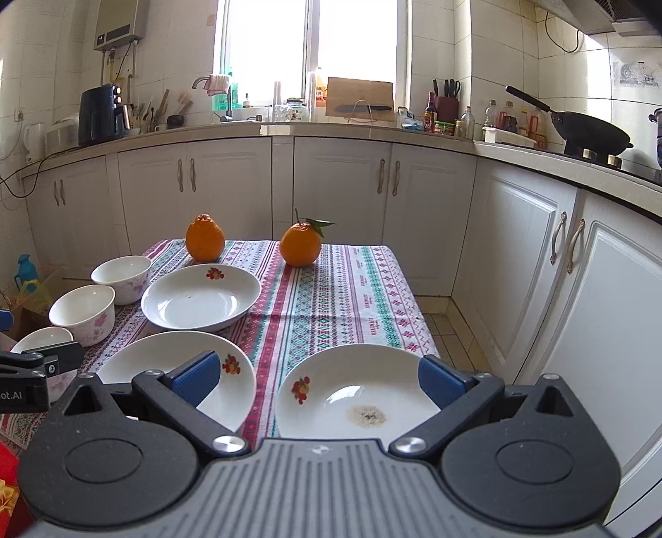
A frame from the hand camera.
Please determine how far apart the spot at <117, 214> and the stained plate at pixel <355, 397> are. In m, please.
Approximately 1.469 meters.

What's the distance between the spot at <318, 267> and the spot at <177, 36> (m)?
Approximately 1.763 meters.

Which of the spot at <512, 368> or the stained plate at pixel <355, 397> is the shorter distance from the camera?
The stained plate at pixel <355, 397>.

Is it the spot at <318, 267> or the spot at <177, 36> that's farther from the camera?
The spot at <177, 36>.

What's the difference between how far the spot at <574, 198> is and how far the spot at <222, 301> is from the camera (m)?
Approximately 0.074 meters.

